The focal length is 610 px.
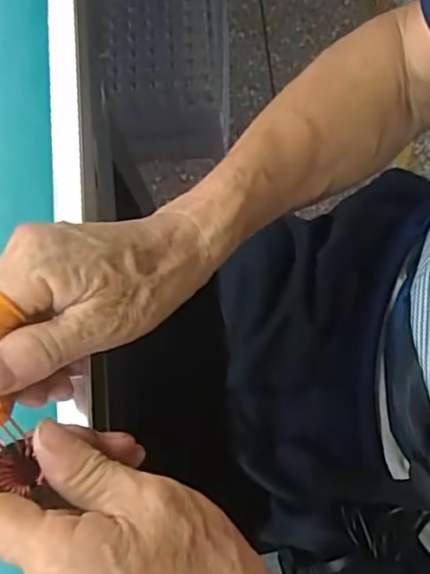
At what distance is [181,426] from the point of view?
494mm

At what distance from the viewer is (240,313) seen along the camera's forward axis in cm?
43.5

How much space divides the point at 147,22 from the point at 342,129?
87.3cm

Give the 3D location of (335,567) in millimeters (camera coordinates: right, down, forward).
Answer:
(73, 170, 368)

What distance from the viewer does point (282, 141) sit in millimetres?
345

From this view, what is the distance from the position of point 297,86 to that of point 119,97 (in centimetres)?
75.1

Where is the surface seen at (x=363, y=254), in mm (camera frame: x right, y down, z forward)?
(108, -24, 449)

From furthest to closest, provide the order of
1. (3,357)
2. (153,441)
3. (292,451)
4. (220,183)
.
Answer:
1. (153,441)
2. (292,451)
3. (220,183)
4. (3,357)

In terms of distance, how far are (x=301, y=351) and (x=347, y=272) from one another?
0.069 m

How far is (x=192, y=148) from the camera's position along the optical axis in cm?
115.0

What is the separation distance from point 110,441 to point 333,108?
228 mm

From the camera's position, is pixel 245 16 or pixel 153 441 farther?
pixel 245 16

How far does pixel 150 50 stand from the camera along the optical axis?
3.565ft

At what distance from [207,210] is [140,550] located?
0.542 ft

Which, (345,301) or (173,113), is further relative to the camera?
(173,113)

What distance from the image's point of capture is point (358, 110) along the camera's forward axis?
1.207 feet

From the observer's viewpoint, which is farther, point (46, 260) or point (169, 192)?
point (169, 192)

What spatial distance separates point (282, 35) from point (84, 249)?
112.3 cm

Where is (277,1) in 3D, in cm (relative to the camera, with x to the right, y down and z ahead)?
(12.8, -58.9, 129.0)

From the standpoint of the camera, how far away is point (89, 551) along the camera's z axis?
0.691ft

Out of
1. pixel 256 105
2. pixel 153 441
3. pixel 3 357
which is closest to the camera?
pixel 3 357

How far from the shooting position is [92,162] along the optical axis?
39.6cm

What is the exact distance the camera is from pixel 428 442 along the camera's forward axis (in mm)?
342
